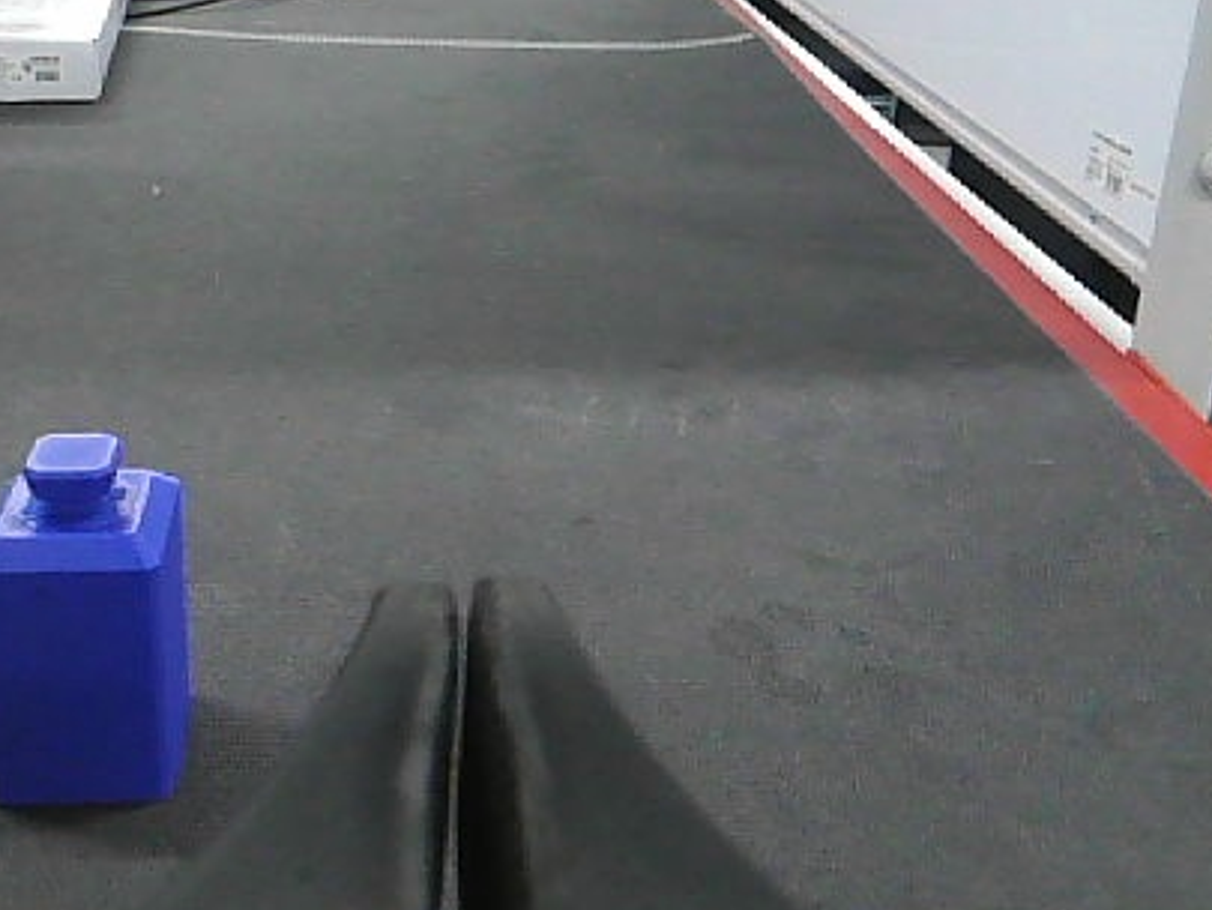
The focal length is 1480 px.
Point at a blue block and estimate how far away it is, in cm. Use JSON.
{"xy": [79, 564], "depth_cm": 34.7}
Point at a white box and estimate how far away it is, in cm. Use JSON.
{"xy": [25, 25], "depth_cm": 107.7}
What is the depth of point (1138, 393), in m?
0.622
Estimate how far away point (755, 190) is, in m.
0.897
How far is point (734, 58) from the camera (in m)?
1.259
